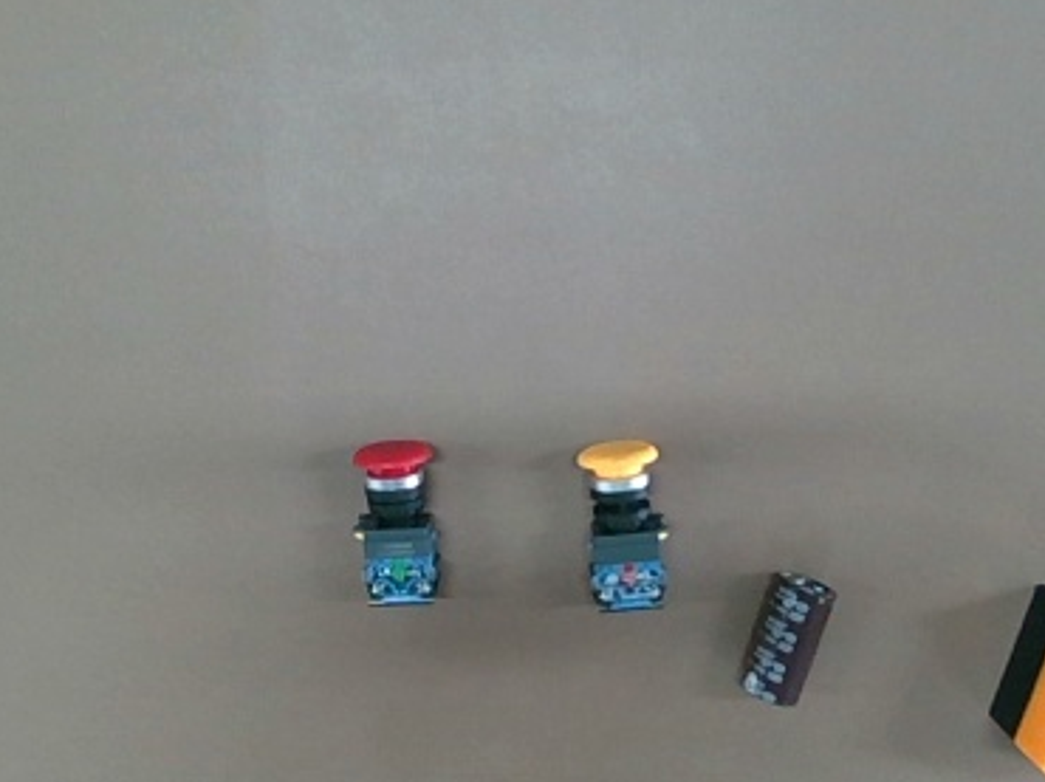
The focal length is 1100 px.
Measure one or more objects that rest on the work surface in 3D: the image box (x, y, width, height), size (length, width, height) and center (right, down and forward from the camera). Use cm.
- yellow push button: [576, 440, 82, 43], [3.4, 1.5, 3.1], [4.6, 3.2, 53.4] cm
- red push button: [353, 440, 82, 40], [3.7, 1.4, 3.1], [-6.2, 3.3, 53.5] cm
- black cylindrical capacitor: [743, 573, 93, 133], [6.4, 2.7, 3.1], [13.0, 12.2, 54.6] cm

